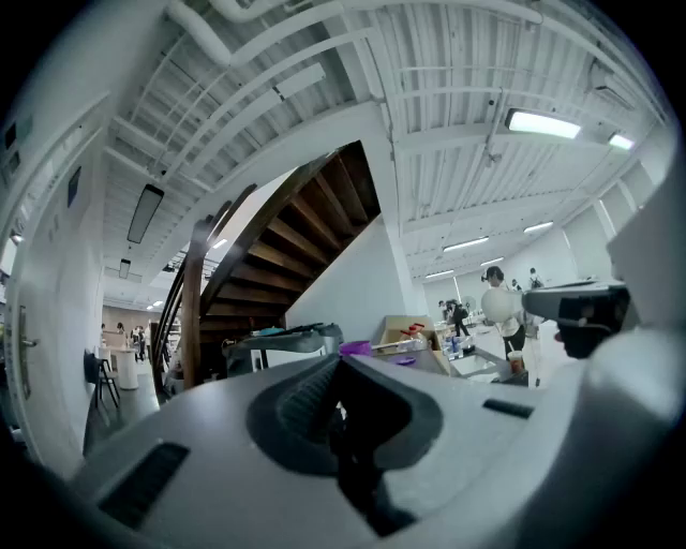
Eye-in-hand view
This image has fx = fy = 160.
The spot at pixel (x=384, y=328) closer than 380 cm to the lens?
[A] No
[B] Yes
[B] Yes
Report the depth value at the spot at pixel (x=347, y=133).
[A] 94 cm
[B] 17 cm
[C] 53 cm
[D] 30 cm
[A] 94 cm
In this image, is the spot at pixel (x=378, y=230) over 350 cm away from the camera?
[A] No
[B] Yes
[A] No
